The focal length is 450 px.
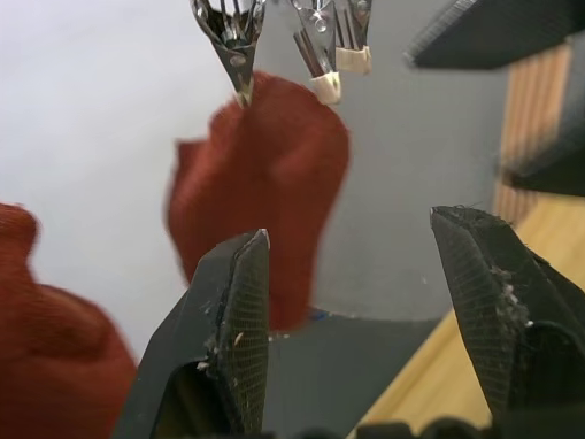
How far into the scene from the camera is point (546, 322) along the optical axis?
61 millimetres

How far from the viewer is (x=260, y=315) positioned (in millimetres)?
87

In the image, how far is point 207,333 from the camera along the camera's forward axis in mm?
68

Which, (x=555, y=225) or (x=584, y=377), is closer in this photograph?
(x=584, y=377)

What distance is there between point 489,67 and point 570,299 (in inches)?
3.70

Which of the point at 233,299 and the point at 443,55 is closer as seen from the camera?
the point at 233,299

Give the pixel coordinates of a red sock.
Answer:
[260,186]

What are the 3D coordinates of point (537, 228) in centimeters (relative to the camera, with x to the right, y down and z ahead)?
(22.9, 0.8, 40.7)

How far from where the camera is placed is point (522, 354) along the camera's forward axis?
63 mm

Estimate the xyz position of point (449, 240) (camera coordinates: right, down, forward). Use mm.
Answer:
(33, 5, 93)

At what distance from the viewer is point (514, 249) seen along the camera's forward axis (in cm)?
7.4

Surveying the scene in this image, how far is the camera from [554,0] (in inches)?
4.95

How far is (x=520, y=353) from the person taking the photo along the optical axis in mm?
63

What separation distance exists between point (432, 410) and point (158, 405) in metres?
0.245

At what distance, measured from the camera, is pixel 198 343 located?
0.221 feet

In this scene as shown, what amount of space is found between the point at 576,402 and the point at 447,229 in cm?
4.1
